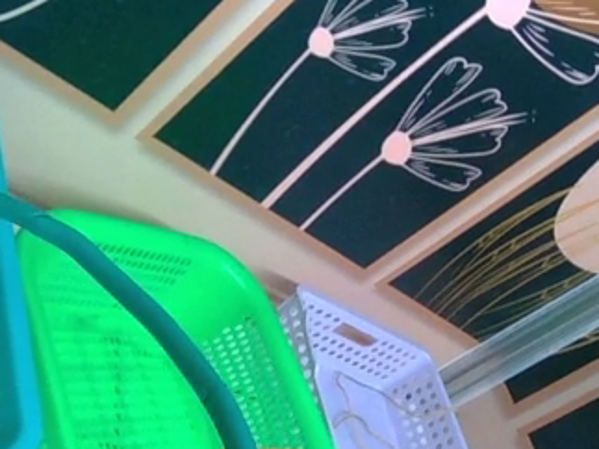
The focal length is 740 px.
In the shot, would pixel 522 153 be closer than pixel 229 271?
No

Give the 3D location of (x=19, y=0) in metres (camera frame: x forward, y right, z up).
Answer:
(0.538, -0.212, 0.169)

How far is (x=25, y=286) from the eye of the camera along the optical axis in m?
0.446

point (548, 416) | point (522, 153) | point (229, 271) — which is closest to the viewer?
point (229, 271)

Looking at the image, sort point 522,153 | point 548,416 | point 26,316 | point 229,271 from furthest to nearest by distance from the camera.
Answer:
point 548,416 > point 522,153 > point 229,271 > point 26,316

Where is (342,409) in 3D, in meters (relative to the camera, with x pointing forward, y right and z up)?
(0.836, 0.047, -0.208)

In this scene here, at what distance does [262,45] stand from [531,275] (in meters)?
0.478

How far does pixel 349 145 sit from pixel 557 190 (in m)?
0.252

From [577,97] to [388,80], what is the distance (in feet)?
0.633

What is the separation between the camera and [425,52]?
25.34 inches

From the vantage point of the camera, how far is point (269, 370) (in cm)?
63.7

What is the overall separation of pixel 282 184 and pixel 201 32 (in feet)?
0.620

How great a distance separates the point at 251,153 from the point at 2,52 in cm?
23.6

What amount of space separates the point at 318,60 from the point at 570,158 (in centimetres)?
30.7

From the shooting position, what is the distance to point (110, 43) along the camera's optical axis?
22.77 inches

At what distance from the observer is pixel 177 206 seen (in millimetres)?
719

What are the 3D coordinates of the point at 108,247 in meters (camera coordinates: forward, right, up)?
(0.566, -0.150, -0.018)

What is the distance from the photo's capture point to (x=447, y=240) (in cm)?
83.1

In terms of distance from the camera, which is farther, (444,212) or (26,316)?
(444,212)

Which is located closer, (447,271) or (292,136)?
(292,136)

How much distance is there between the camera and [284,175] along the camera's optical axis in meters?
0.715

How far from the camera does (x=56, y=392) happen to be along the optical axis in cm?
42.2

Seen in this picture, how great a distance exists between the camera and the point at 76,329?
1.957ft
